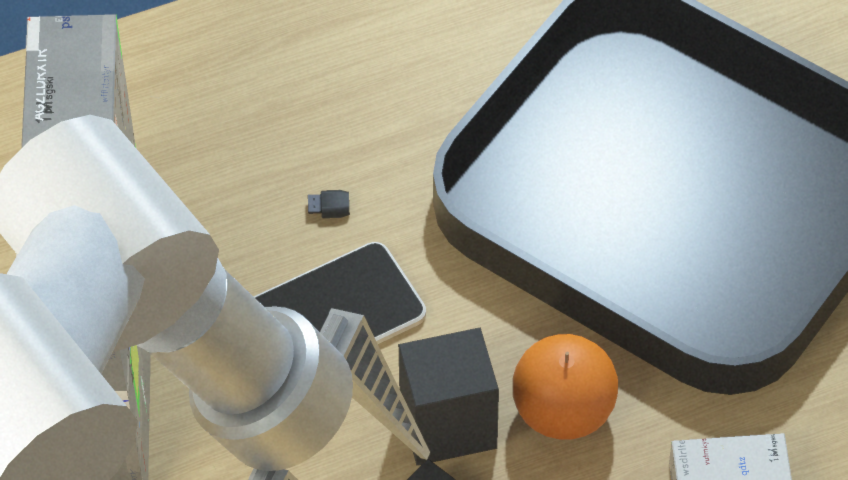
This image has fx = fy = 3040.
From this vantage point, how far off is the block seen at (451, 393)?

6.3 feet

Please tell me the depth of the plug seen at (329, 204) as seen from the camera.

6.8 feet

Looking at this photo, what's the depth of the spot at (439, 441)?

6.4 feet

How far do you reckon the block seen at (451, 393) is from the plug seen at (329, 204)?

0.7 feet

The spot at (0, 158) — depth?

6.9 feet

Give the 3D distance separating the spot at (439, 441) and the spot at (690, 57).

1.2 feet

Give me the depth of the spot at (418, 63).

7.1 feet

